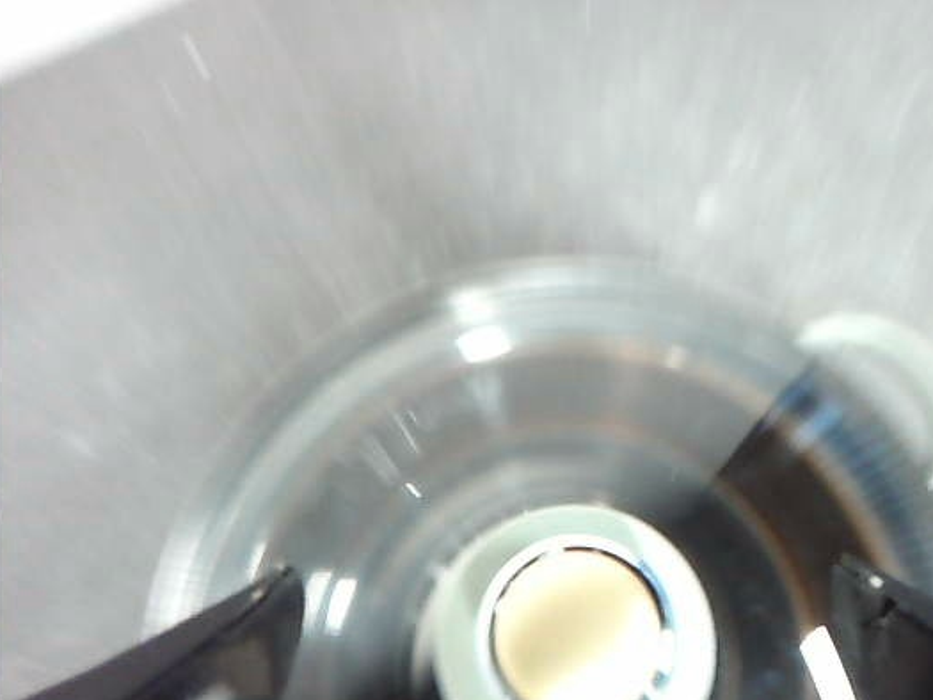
Say the move that gets the fingers lined up with the knob near x=576, y=640.
A) right: 0.1 centimetres, down: 4.0 centimetres
B) right: 0.1 centimetres, up: 4.0 centimetres
-> A
From the tips of the fingers, how far is it to the lid near x=347, y=461?
A) 10.1 centimetres
B) 15.3 centimetres
C) 35.3 centimetres
D) 23.3 centimetres
-> B
From where this photo was taken, how far away is the knob near x=576, y=640?
A) 31.7 centimetres
B) 18.6 centimetres
C) 53.9 centimetres
D) 91.7 centimetres
-> B
